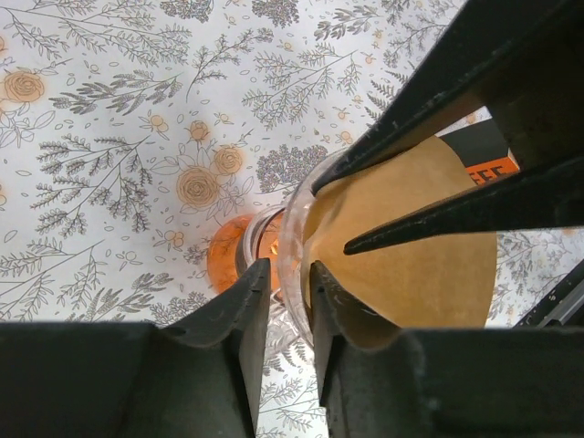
which one is more distant the surface at <530, 56> or the surface at <43, 211>
the surface at <43, 211>
I'm checking: the surface at <70, 116> further than 20 inches from the camera?
no
Please report the distance between the lens and the surface at <236, 46>. In inches, please.
14.5 inches
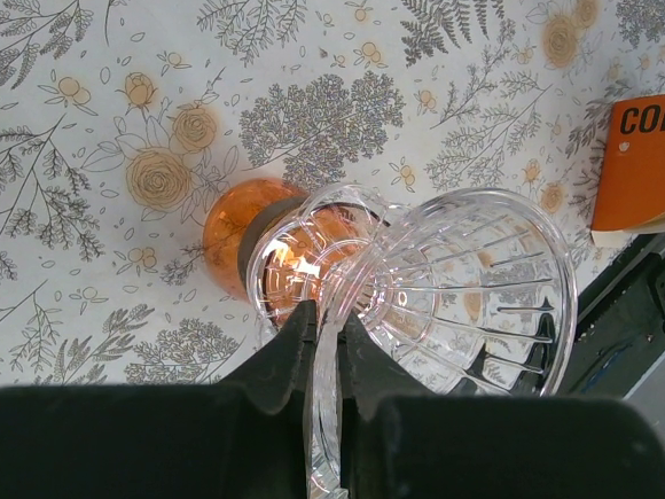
which one is more distant the surface at <583, 350> or the surface at <34, 14>
the surface at <583, 350>
I'm checking: the surface at <617, 20> further than 8.1 inches from the camera?
yes
Please report the distance between the lens and the surface at <81, 176>. In inches, please.
10.7 inches
